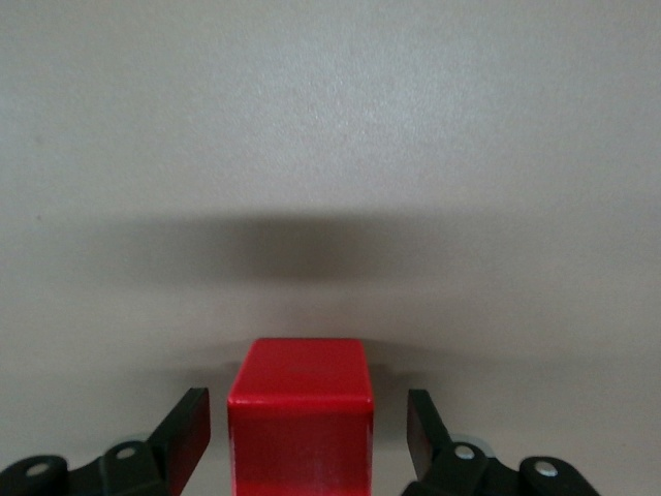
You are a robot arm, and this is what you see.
How much distance separates the camera from the red block @ (298, 413)?
(1) 2 in (2) 3 in (3) 1 in (4) 5 in
=> 4
